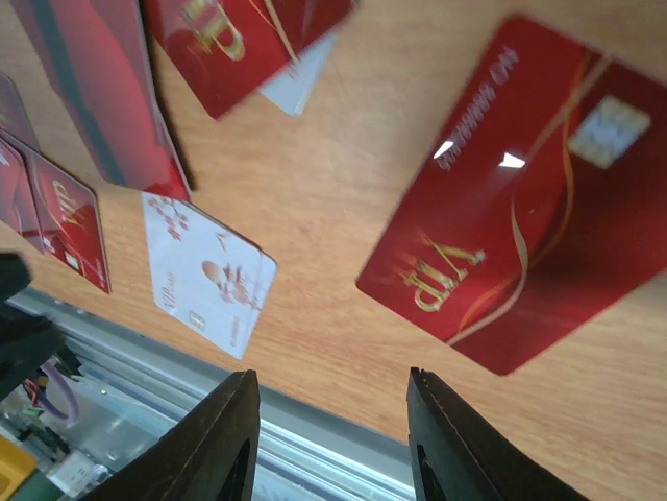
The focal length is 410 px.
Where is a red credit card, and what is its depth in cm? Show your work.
Pixel: (528, 223)
Edge pixels: (434, 147), (657, 273)
Size in pixels = sqrt((657 - 434)**2 + (273 - 147)**2) = 256 px
Actual size ~ 5.3 cm
Distance from the camera = focal length * actual size / size in pixels = 410 * 5.3 / 256 = 8.5 cm
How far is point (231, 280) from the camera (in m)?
0.16
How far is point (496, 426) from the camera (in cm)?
14.1
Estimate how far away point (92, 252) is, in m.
0.21
